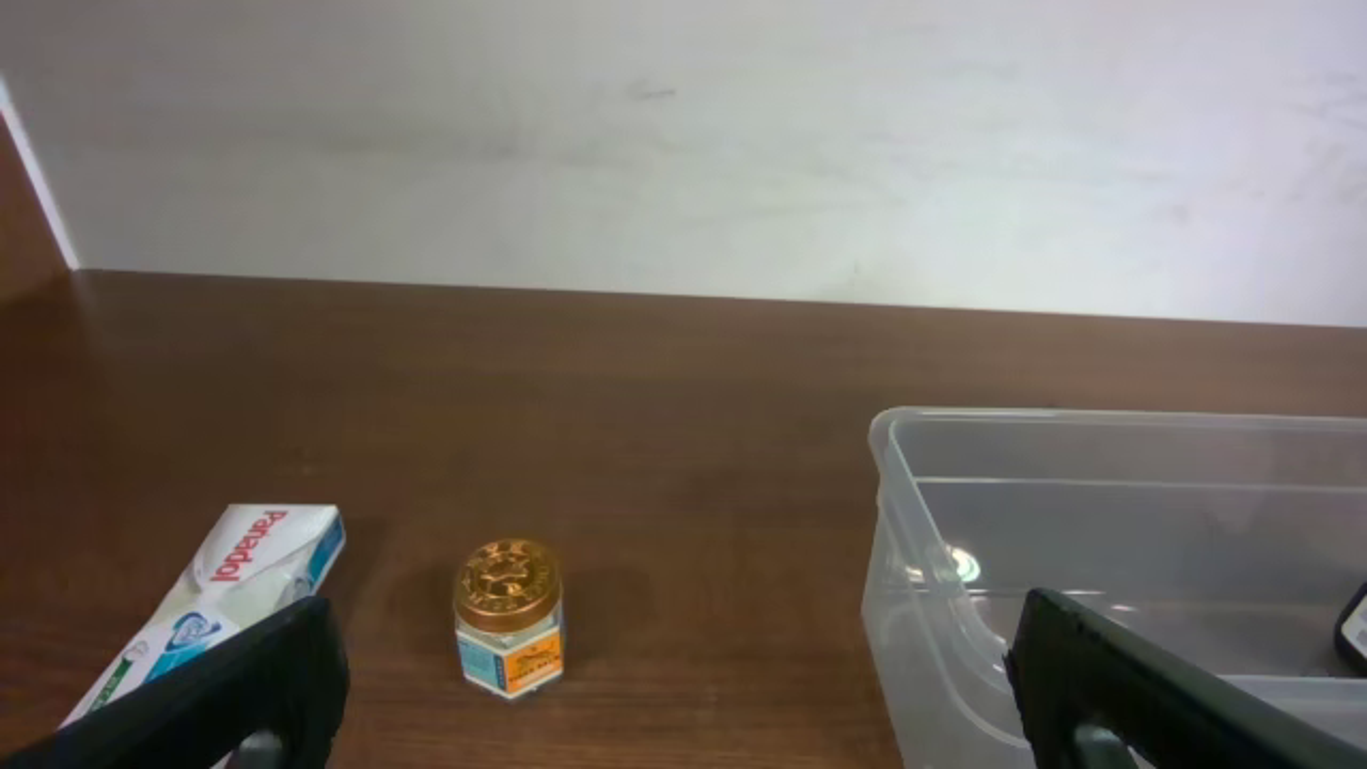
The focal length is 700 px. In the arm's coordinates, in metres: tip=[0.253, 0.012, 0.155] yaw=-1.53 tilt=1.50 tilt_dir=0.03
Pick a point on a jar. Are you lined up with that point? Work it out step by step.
Jar: pixel (509, 620)
Spot straight below the gripper: below the image
Error right in the image ~ -0.058 m
Error up in the image ~ 0.109 m
Image right, in the arm's axes = (cos(yaw), sin(yaw)) = (cos(-1.53), sin(-1.53)) = (0.041, -0.999)
Image up, in the arm's axes = (-sin(yaw), cos(yaw)) = (0.999, 0.041)
Move = error right * image right + error up * image up = -0.058 * (0.041, -0.999) + 0.109 * (0.999, 0.041) = (0.107, 0.062) m
Target = tip + move = (0.253, 0.012) + (0.107, 0.062) = (0.360, 0.074) m
Distance to move = sqrt(0.107**2 + 0.062**2) = 0.124 m
Lined up (within 0.02 m)? 0.124 >= 0.02, so no
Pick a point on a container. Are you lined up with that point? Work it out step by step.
Container: pixel (1184, 515)
Spot straight below the gripper: below the image
Error right in the image ~ 0.229 m
Error up in the image ~ 0.172 m
Image right, in the arm's axes = (cos(yaw), sin(yaw)) = (cos(-1.53), sin(-1.53)) = (0.041, -0.999)
Image up, in the arm's axes = (-sin(yaw), cos(yaw)) = (0.999, 0.041)
Move = error right * image right + error up * image up = 0.229 * (0.041, -0.999) + 0.172 * (0.999, 0.041) = (0.181, -0.222) m
Target = tip + move = (0.253, 0.012) + (0.181, -0.222) = (0.434, -0.210) m
Distance to move = sqrt(0.181**2 + (-0.222)**2) = 0.286 m
Lined up (within 0.02 m)? 0.286 >= 0.02, so no
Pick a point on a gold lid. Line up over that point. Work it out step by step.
Gold lid: pixel (509, 573)
Spot straight below the gripper: below the image
Error right in the image ~ -0.061 m
Error up in the image ~ 0.127 m
Image right, in the arm's axes = (cos(yaw), sin(yaw)) = (cos(-1.53), sin(-1.53)) = (0.041, -0.999)
Image up, in the arm's axes = (-sin(yaw), cos(yaw)) = (0.999, 0.041)
Move = error right * image right + error up * image up = -0.061 * (0.041, -0.999) + 0.127 * (0.999, 0.041) = (0.124, 0.066) m
Target = tip + move = (0.253, 0.012) + (0.124, 0.066) = (0.377, 0.078) m
Distance to move = sqrt(0.124**2 + 0.066**2) = 0.140 m
Lined up already (within 0.02 m)? 0.140 >= 0.02, so no
